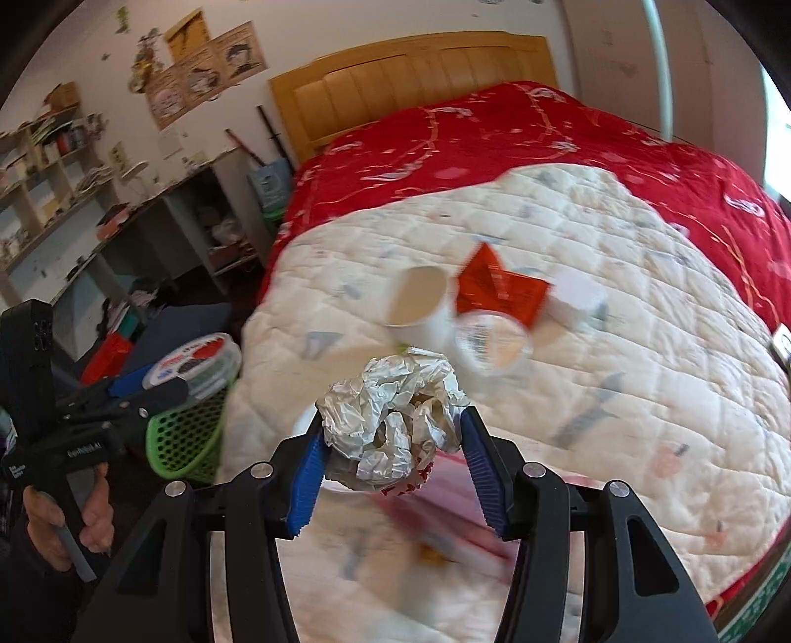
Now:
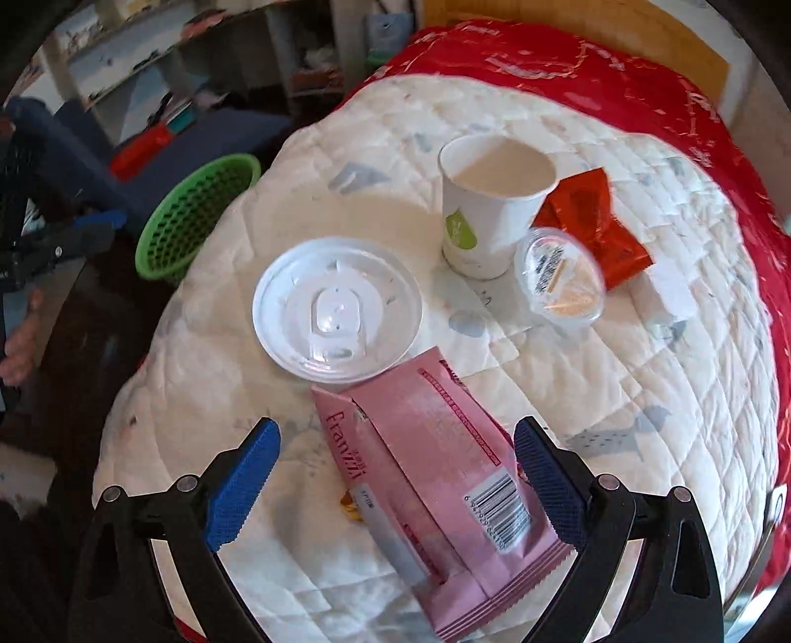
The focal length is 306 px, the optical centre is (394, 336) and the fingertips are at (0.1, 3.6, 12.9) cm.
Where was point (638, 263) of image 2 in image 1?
[542, 294]
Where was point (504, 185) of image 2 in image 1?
[423, 305]
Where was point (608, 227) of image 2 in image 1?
[508, 283]
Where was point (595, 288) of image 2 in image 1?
[518, 333]
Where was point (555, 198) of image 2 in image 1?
[462, 287]
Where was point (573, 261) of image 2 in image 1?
[492, 325]
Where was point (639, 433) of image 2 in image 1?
[604, 402]
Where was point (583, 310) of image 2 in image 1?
[518, 354]
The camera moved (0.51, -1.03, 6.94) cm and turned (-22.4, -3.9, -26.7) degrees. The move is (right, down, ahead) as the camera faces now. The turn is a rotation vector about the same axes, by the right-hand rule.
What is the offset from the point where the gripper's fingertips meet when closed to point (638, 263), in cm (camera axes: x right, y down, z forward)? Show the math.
Same point in image 1: (542, 294)
Lens distortion: too large to triangulate
Depth ~ 16.8 cm
Right of the camera ~ 18.2 cm
Down from the camera ~ -5.4 cm
Offset = (right, down, depth) - fingertips = (18.2, -5.4, 16.8) - (0.1, 3.6, 12.9) = (18.1, -9.0, 3.9) cm
Between the fingers? no
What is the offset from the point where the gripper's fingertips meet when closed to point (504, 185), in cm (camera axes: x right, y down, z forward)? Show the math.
Same point in image 1: (423, 305)
Lens distortion: too large to triangulate
Depth ~ 16.0 cm
Right of the camera ~ 6.6 cm
Down from the camera ~ -9.2 cm
Offset = (right, down, depth) - fingertips = (6.6, -9.2, 16.0) - (0.1, 3.6, 12.9) = (6.5, -12.8, 3.1) cm
Between the fingers? no
